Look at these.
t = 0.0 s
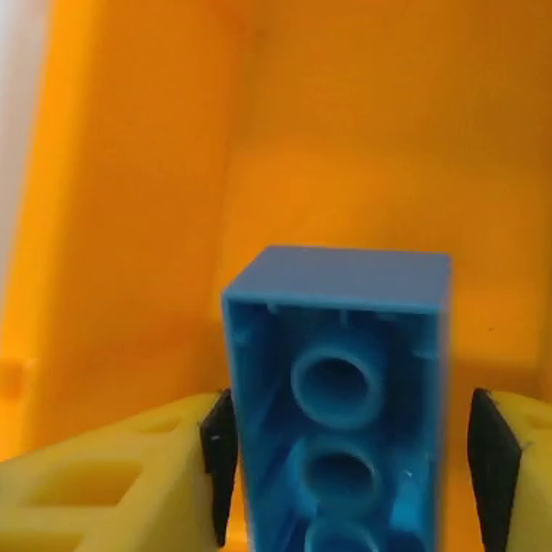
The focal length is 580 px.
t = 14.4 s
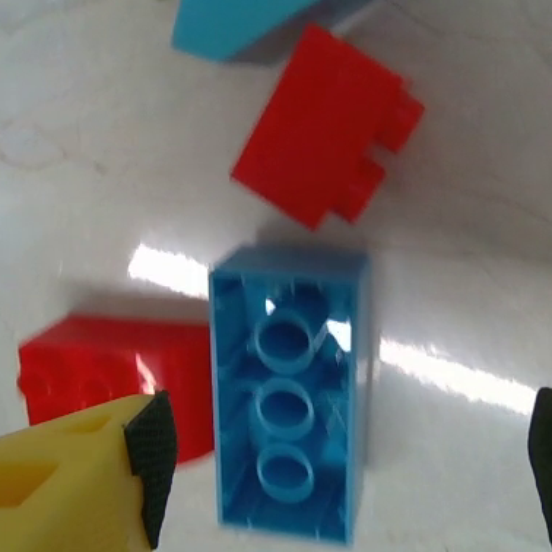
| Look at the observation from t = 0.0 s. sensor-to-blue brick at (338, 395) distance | 4 inches |
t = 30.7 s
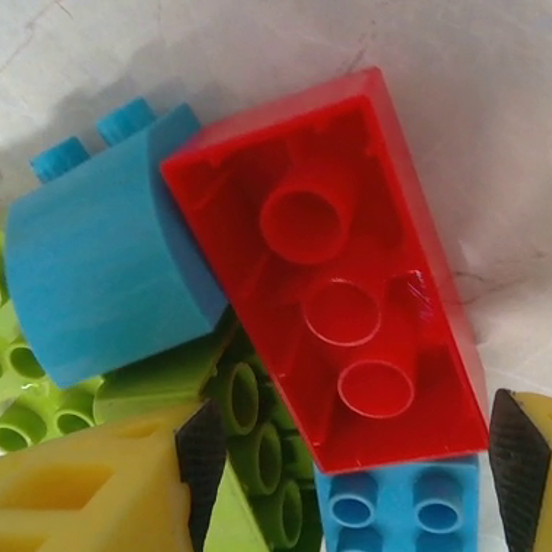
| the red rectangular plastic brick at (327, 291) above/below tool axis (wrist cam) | 1 inch up |
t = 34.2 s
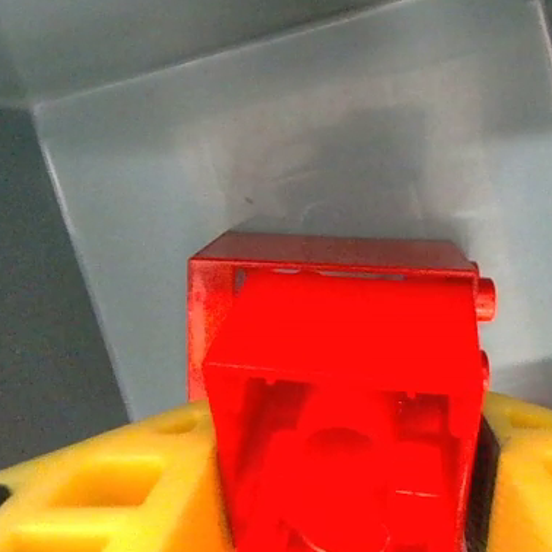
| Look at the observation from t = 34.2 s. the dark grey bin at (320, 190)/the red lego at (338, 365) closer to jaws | the red lego |
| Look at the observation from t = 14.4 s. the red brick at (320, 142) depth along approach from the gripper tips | 1 inch |
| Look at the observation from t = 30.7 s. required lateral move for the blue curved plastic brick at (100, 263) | left |
